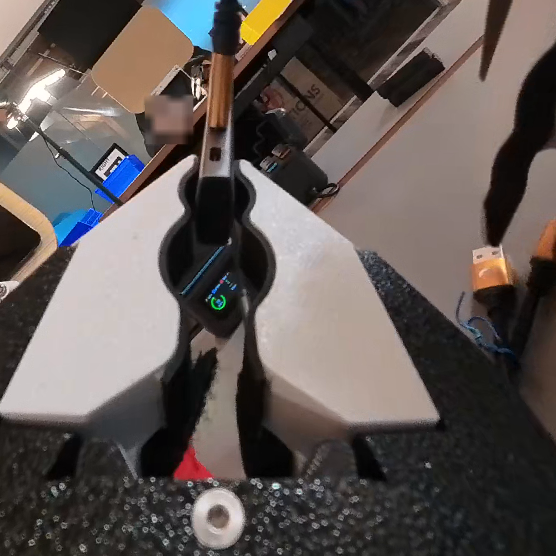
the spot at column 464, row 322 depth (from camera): 20.6 cm.
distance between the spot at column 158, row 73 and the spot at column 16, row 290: 163.7 cm.
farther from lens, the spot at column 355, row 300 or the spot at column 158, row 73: The spot at column 158, row 73.
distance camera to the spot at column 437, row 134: 34.6 cm.
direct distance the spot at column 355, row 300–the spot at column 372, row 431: 2.5 cm.
